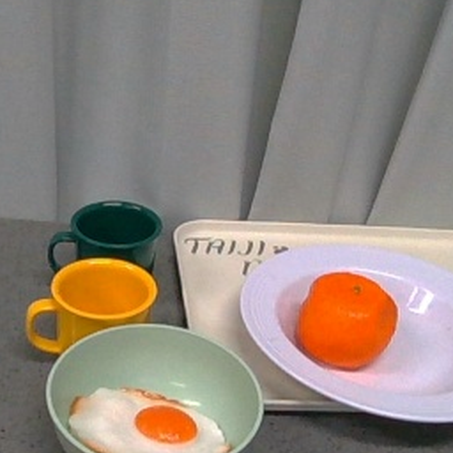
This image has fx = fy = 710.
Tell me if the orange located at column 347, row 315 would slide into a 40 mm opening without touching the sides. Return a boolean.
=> False
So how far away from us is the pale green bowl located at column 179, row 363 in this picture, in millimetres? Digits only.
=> 495
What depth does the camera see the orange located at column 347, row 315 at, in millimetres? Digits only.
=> 523
